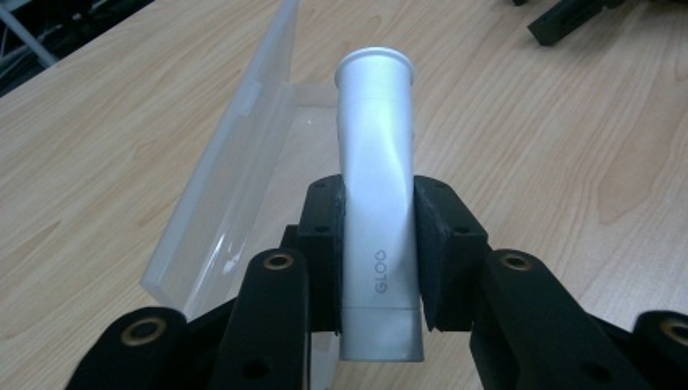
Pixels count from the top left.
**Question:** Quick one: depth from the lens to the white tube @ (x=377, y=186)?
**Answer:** about 9.6 centimetres

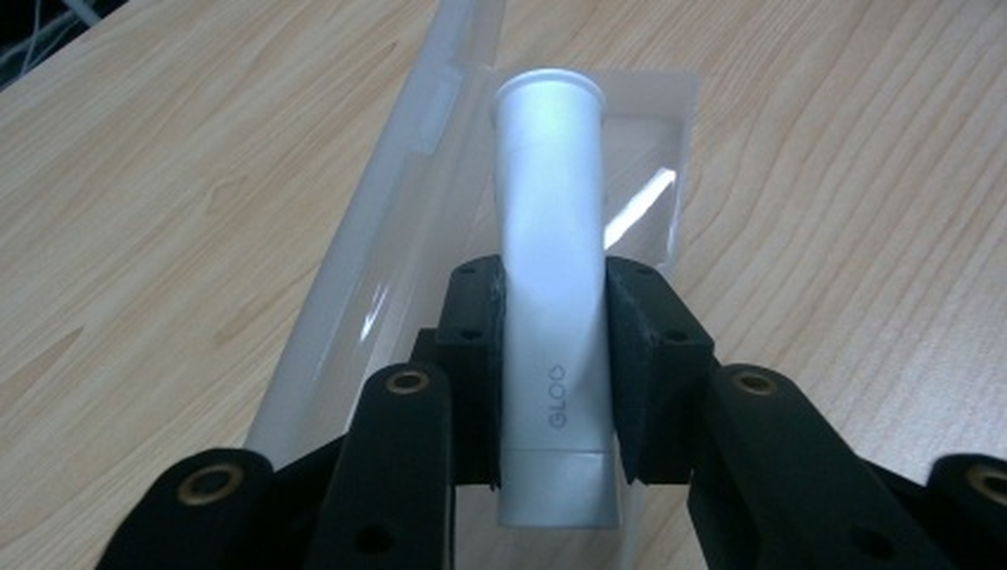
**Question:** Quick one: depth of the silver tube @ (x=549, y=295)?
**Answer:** about 9.4 centimetres

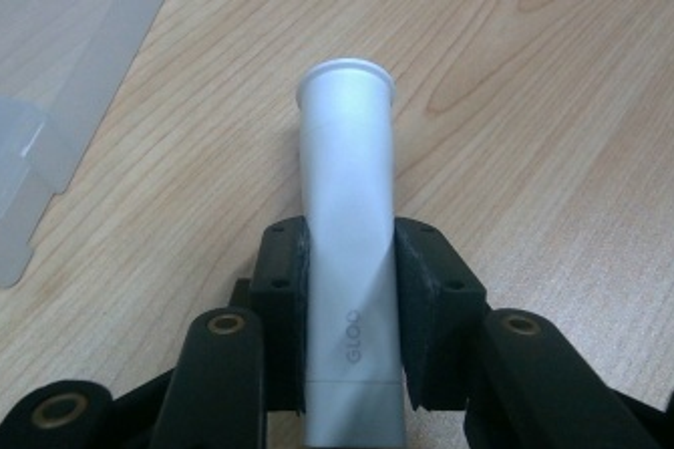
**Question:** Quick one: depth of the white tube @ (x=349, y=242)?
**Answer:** about 8.9 centimetres

